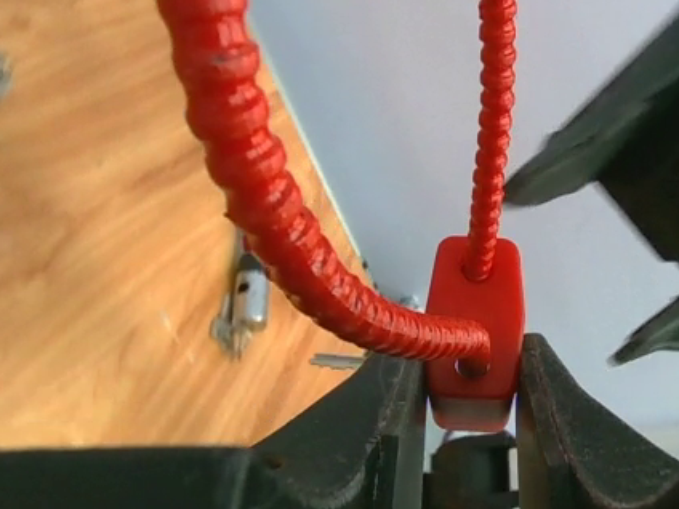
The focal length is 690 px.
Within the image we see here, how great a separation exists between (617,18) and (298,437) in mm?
677

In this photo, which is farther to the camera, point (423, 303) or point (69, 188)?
point (423, 303)

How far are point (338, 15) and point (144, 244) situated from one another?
1.230 ft

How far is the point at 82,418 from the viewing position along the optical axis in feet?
1.30

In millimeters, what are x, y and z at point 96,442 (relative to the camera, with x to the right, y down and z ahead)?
(-127, 101, 402)

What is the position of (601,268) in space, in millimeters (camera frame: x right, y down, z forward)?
(306, 16, 771)

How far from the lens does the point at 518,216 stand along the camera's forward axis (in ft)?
2.54

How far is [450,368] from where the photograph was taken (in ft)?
0.38

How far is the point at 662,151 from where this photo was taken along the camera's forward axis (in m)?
0.21

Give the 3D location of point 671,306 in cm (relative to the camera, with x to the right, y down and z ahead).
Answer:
(8.3, 1.3, 16.1)

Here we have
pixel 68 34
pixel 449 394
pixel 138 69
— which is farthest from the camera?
pixel 138 69

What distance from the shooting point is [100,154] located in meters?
0.46

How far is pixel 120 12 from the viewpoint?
51.8 centimetres

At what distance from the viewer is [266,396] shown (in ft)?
1.79

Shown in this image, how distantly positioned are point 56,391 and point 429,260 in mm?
515

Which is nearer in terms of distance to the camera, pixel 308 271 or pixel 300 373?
pixel 308 271

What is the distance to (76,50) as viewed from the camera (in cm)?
46.7

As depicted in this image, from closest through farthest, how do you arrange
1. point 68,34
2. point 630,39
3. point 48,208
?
point 48,208, point 68,34, point 630,39

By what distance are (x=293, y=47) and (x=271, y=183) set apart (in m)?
0.73

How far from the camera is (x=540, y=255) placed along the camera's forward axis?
0.79 meters

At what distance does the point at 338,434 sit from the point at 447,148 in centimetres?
70.2

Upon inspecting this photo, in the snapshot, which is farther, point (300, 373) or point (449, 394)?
point (300, 373)

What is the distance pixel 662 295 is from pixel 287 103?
47.5 cm
